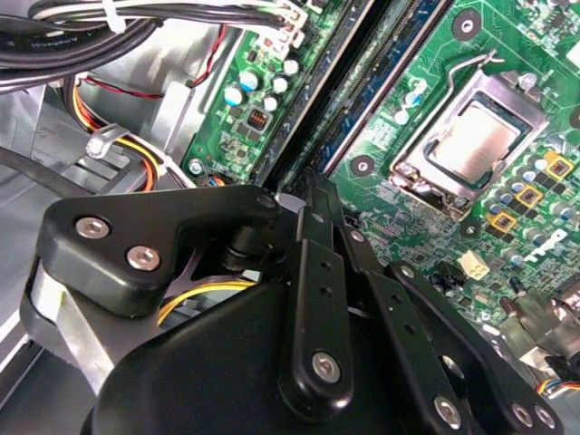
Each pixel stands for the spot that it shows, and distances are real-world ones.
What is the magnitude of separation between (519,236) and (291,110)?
0.15 meters

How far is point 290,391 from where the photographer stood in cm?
6.2

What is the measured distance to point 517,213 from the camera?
19.5 cm

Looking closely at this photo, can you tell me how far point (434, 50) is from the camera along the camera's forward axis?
6.14 inches

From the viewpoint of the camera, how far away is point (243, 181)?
0.19 meters

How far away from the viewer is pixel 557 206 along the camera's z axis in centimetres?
19.2

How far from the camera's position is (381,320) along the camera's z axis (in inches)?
3.45

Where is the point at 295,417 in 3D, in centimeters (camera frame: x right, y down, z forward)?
(0.1, 3.5, 6.1)

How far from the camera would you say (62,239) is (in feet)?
0.23

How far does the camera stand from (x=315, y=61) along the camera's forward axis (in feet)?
0.49

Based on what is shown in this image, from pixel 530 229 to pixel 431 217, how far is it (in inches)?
2.23

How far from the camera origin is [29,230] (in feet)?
0.40

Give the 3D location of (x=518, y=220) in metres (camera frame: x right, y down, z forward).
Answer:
(0.129, 0.003, 0.199)

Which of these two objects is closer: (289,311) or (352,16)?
(289,311)

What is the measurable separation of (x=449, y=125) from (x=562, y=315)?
15.0 cm

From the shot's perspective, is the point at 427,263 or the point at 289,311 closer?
the point at 289,311

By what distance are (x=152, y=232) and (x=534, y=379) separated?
245 millimetres

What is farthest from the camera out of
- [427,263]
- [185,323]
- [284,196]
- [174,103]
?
[427,263]

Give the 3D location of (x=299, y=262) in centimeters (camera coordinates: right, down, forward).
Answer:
(0.3, 1.2, 9.3)

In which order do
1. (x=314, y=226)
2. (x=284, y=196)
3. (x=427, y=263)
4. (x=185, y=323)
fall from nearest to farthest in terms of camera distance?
(x=185, y=323), (x=314, y=226), (x=284, y=196), (x=427, y=263)

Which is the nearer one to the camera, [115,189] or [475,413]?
[475,413]

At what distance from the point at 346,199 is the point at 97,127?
12.4cm

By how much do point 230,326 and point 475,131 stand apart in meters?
0.15
